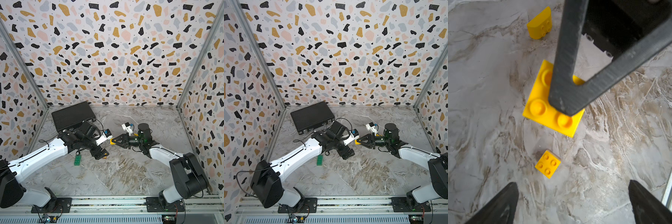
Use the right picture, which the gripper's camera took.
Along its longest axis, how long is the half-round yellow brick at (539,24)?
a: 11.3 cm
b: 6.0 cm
b
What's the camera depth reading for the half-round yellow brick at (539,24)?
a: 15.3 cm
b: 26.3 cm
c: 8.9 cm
b
